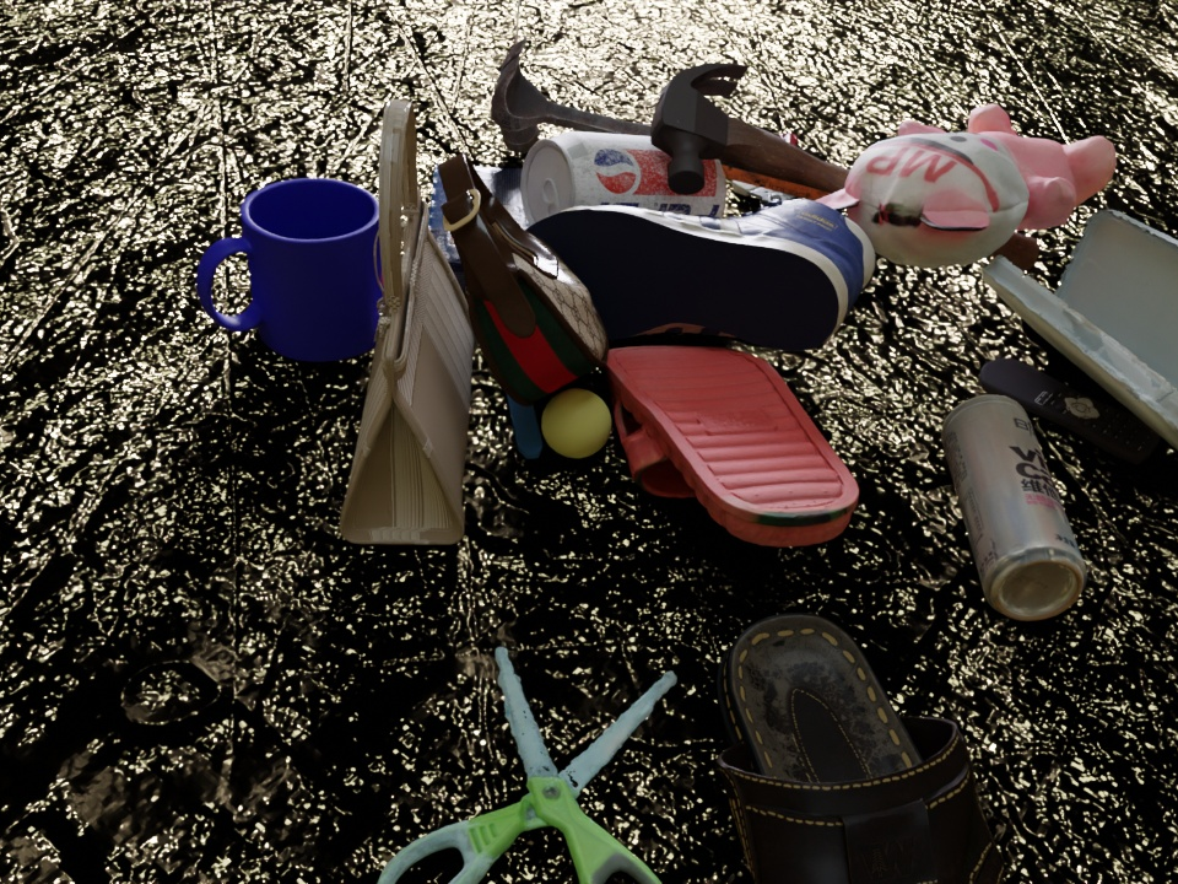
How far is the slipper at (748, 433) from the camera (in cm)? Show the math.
Edges: (607, 369), (858, 499)
Physical size across the line of sight ≈ 15.9 cm
Size in pixels = √((858 - 607)² + (499 - 369)²) = 283 px
Focal length ≈ 1130 px
Depth = focal length · physical size / size in pixels = 1130 · 15.9 / 283 = 63.5 cm
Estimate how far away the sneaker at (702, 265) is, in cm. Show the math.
Edges: (567, 267), (876, 256)
Physical size across the line of sight ≈ 20.5 cm
Size in pixels = √((876 - 567)² + (267 - 256)²) = 309 px
Depth = focal length · physical size / size in pixels = 1130 · 20.5 / 309 = 75.0 cm
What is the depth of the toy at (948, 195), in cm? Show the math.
Edges: (821, 197), (1101, 190)
Physical size across the line of sight ≈ 19.8 cm
Size in pixels = √((1101 - 821)² + (197 - 190)²) = 280 px
Depth = focal length · physical size / size in pixels = 1130 · 19.8 / 280 = 79.9 cm
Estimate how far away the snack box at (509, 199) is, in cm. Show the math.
Edges: (519, 167), (458, 281)
Physical size across the line of sight ≈ 9.4 cm
Size in pixels = √((519 - 458)² + (281 - 167)²) = 129 px
Depth = focal length · physical size / size in pixels = 1130 · 9.4 / 129 = 82.3 cm
